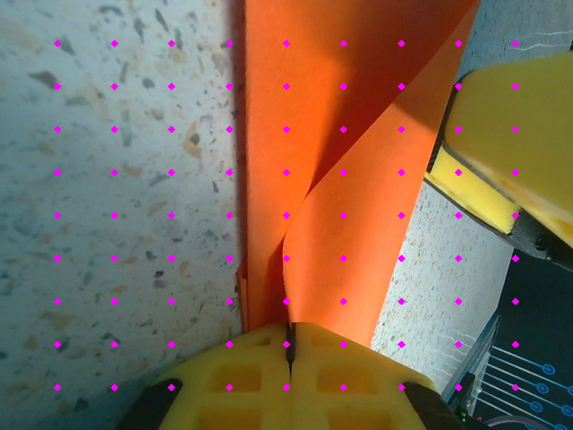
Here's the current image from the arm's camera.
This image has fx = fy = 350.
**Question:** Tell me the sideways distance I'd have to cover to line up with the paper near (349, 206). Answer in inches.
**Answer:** 0.6 to the right

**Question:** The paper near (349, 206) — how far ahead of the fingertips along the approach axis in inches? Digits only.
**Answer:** 0.6

